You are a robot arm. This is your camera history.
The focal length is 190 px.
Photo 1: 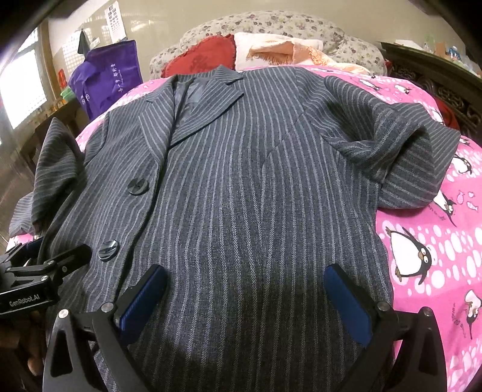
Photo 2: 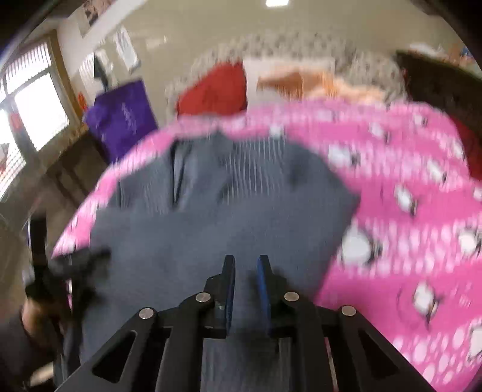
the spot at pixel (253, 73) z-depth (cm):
62.9
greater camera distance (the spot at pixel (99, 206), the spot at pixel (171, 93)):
spot at pixel (171, 93)
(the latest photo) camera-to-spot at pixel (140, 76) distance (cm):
112.0
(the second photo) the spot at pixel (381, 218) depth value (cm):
17.3
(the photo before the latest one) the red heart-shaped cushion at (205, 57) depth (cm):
62.0
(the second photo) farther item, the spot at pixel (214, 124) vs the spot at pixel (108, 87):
spot at pixel (108, 87)
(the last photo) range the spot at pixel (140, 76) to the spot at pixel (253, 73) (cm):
122.4
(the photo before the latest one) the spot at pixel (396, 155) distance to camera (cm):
9.3
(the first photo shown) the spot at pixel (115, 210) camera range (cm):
14.0
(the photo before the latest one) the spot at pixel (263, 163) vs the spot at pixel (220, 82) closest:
spot at pixel (263, 163)
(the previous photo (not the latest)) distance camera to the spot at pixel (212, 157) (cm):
16.8
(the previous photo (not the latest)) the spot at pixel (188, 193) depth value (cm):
14.3
